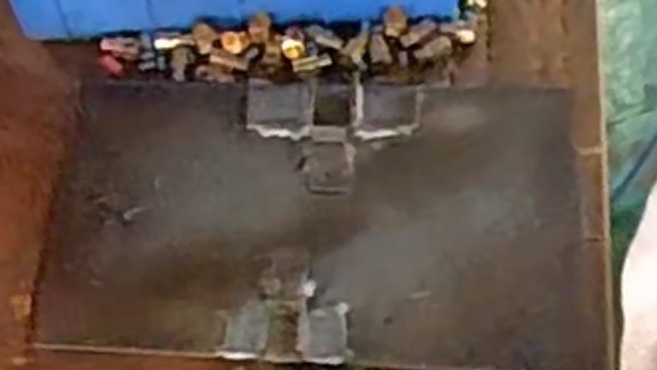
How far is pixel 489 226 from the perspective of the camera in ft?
2.083

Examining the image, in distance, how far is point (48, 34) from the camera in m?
0.702

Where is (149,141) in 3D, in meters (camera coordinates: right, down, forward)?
(-0.102, -0.025, 0.637)

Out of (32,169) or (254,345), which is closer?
(254,345)

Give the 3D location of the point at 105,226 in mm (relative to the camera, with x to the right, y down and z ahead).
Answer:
(-124, 23, 617)

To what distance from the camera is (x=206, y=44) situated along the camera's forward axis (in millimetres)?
689

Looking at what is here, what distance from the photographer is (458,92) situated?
0.675 m

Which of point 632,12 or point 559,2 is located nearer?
point 559,2

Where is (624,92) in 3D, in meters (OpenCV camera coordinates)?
(0.426, -0.134, 1.615)

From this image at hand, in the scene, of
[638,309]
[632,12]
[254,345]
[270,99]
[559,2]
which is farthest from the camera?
[632,12]

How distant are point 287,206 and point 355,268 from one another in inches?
2.10

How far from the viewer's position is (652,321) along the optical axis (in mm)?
442

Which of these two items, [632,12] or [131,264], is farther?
[632,12]

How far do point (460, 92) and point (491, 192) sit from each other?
6.9 cm

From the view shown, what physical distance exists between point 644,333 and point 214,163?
28.2 cm

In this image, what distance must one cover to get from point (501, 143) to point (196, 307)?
20.5 cm

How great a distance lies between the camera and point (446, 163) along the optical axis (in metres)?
0.651

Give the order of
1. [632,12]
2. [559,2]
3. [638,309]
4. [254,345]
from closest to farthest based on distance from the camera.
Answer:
[638,309] < [254,345] < [559,2] < [632,12]

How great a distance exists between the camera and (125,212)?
62.1 centimetres

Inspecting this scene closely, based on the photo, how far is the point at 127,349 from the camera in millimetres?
597

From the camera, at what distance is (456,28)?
703 millimetres

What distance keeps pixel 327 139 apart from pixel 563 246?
5.82 inches

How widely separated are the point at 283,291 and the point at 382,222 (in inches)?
2.79
